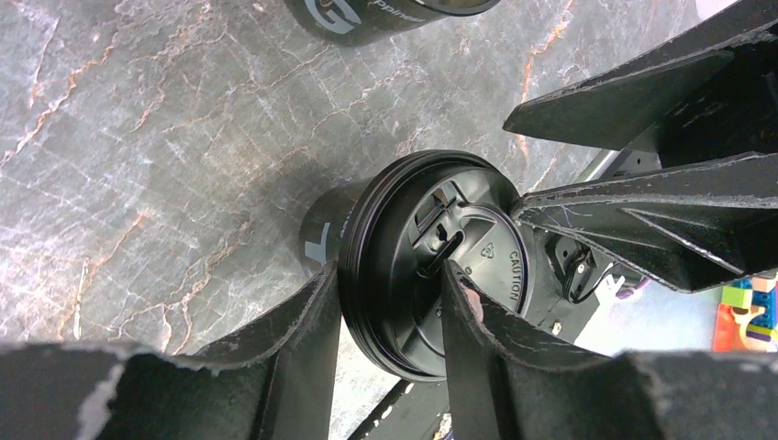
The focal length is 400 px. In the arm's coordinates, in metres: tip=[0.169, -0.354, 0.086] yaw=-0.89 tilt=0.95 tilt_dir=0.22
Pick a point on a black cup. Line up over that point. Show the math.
Black cup: pixel (350, 22)
Going straight down, the gripper lands at: (390, 270)
Offset right in the picture ≈ 0.002 m
Offset up in the picture ≈ 0.104 m
Picture right, in the arm's axes = (cos(yaw), sin(yaw)) = (cos(-0.89), sin(-0.89)) = (0.629, -0.777)
Picture up, in the arm's axes = (-sin(yaw), cos(yaw)) = (0.777, 0.629)
Move = offset right × picture right + offset up × picture up = 0.002 × (0.629, -0.777) + 0.104 × (0.777, 0.629) = (0.082, 0.064) m
Goal = tip + move = (0.169, -0.354) + (0.082, 0.064) = (0.251, -0.290) m
Length of the move = √(0.082² + 0.064²) = 0.104 m
Already lined up (within 0.02 m)? 0.104 ≥ 0.02, so no
